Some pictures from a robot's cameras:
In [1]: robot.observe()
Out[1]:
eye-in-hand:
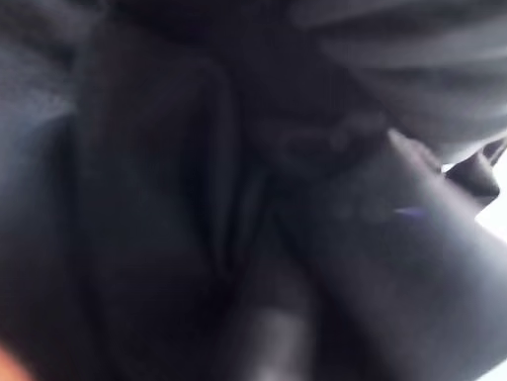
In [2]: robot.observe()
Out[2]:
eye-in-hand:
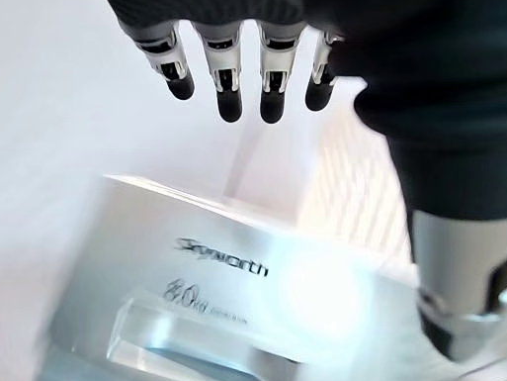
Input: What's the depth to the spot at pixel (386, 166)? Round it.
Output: Roughly 29 cm.
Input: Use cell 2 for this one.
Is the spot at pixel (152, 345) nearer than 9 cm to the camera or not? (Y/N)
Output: N.
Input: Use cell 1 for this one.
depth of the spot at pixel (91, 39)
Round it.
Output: Roughly 8 cm.
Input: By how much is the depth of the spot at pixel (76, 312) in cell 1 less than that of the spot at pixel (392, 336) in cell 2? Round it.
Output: 14 cm.
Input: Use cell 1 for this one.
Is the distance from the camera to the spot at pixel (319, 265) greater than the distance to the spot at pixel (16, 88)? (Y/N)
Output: N.
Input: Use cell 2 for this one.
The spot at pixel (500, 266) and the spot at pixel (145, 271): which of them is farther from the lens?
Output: The spot at pixel (145, 271).
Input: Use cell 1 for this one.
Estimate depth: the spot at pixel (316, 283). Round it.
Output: Roughly 6 cm.
